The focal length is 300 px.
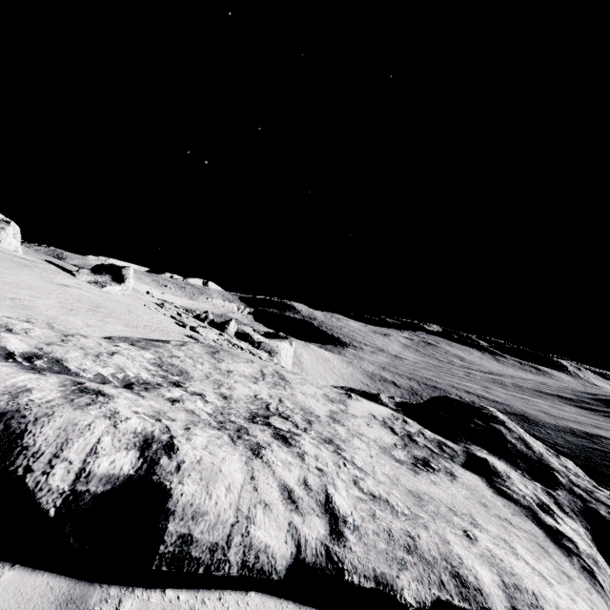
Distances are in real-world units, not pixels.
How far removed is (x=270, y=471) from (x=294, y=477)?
1.89 ft

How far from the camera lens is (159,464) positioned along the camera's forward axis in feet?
12.4

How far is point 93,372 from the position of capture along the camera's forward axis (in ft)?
18.8

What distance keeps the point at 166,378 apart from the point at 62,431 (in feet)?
13.9

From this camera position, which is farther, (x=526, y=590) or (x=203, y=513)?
(x=526, y=590)

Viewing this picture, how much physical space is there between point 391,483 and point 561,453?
98.6 metres

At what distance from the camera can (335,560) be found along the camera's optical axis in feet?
13.9

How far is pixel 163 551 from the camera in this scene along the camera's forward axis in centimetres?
332

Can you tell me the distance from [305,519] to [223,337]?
27.1 meters

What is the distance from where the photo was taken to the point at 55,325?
7461 mm

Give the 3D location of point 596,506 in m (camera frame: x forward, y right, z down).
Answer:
(10.11, 9.65, 6.68)

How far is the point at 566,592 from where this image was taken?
227 inches

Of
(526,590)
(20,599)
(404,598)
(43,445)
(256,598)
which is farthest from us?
(526,590)

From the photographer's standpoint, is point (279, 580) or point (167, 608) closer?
point (167, 608)

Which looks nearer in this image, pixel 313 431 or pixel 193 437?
pixel 193 437

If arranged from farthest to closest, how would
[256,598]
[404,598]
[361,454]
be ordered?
1. [361,454]
2. [404,598]
3. [256,598]

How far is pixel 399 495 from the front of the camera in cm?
659

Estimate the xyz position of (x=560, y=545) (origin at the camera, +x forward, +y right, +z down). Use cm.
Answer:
(759, 637, 599)

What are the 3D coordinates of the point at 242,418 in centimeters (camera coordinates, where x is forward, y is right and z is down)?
(739, -151, 276)

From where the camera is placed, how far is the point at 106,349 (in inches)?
289

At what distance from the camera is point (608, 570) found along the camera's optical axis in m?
7.70

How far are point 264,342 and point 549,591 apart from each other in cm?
4887

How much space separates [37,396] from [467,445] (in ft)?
42.0
